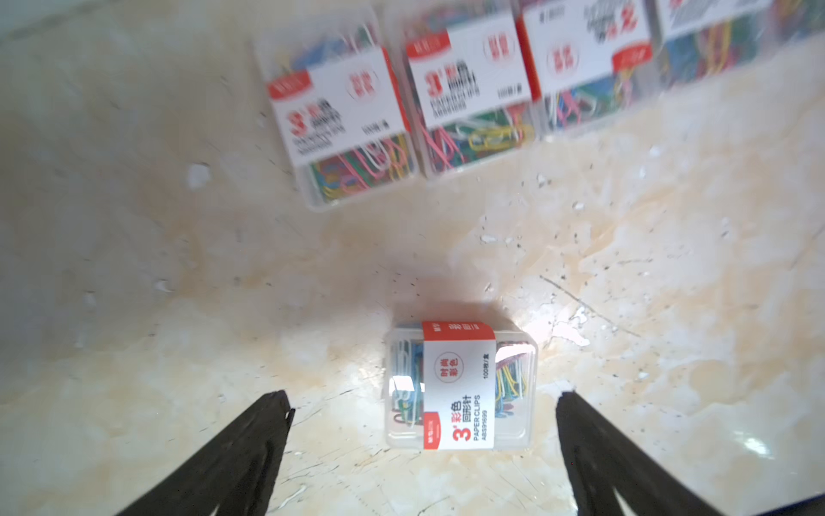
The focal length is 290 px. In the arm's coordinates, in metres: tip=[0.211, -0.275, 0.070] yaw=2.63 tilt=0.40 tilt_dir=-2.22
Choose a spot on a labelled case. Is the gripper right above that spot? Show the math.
Labelled case: pixel (371, 167)
Going straight down, the gripper lands at: (410, 360)
Error right in the image ≈ -0.017 m
Error up in the image ≈ 0.081 m
Image right, in the arm's axes = (cos(yaw), sin(yaw)) = (cos(2.63), sin(2.63)) = (-0.872, 0.490)
Image up, in the arm's axes = (-sin(yaw), cos(yaw)) = (-0.490, -0.872)
Move = error right × image right + error up × image up = -0.017 × (-0.872, 0.490) + 0.081 × (-0.490, -0.872) = (-0.025, -0.079) m
Target = tip + move = (0.211, -0.275) + (-0.025, -0.079) = (0.186, -0.354) m
Length of the move = √((-0.025)² + (-0.079)²) = 0.083 m
Lined up (within 0.02 m)? 0.083 ≥ 0.02, so no
